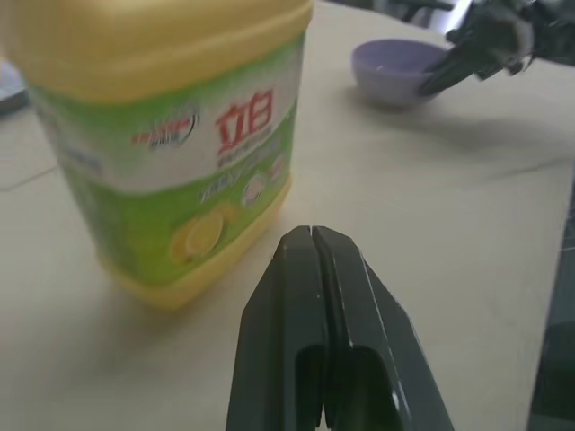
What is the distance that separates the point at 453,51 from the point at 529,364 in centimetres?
30.9

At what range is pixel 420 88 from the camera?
396 mm

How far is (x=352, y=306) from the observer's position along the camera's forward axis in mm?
62

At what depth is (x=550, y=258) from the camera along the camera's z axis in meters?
0.267

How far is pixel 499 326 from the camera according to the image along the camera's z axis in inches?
8.69

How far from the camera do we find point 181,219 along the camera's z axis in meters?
0.166

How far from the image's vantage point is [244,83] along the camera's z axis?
0.154 m

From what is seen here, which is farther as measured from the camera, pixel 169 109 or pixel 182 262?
pixel 182 262

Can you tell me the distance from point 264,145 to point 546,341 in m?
0.212

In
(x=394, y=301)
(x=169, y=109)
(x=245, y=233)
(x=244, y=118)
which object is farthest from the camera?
(x=245, y=233)

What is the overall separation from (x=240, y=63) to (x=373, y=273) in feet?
0.362

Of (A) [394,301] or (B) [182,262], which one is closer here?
(A) [394,301]

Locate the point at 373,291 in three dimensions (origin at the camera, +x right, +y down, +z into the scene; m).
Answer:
(0.016, 0.014, 0.066)

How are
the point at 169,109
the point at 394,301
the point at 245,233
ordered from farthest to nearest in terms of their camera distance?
the point at 245,233, the point at 169,109, the point at 394,301

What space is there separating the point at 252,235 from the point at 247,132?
0.080 m

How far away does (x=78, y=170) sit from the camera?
140 mm

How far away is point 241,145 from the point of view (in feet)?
0.572

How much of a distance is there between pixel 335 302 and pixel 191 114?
0.104 metres

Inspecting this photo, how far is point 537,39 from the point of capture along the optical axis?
1.102 ft

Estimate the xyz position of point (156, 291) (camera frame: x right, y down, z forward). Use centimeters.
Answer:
(-6.8, 3.9, 18.6)

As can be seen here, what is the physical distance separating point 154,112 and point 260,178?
89 millimetres

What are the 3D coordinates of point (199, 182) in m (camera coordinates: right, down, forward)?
(-0.040, -0.016, 0.163)
